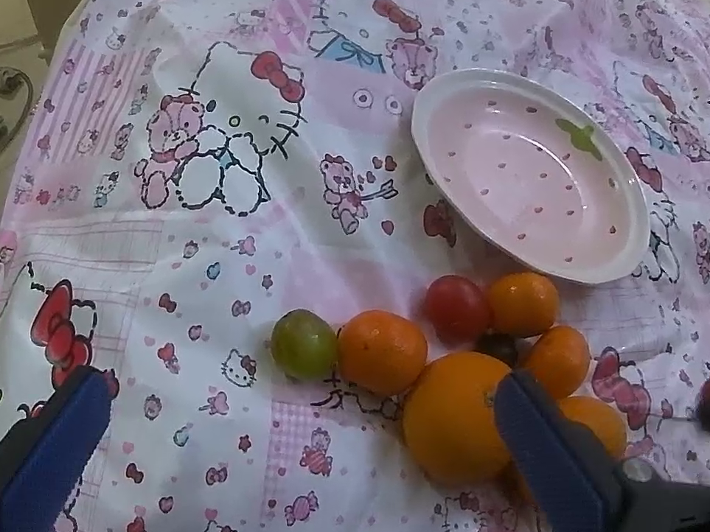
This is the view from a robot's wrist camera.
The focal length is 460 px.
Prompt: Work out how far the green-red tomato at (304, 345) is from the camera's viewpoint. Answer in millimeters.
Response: About 200 millimeters from the camera.

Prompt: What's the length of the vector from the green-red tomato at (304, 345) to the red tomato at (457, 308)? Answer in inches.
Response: Roughly 3.4 inches.

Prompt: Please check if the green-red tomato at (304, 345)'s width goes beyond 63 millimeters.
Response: No

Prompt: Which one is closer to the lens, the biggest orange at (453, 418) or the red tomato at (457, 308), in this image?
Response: It's the biggest orange.

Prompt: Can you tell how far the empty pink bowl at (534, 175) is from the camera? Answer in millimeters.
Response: Approximately 310 millimeters.

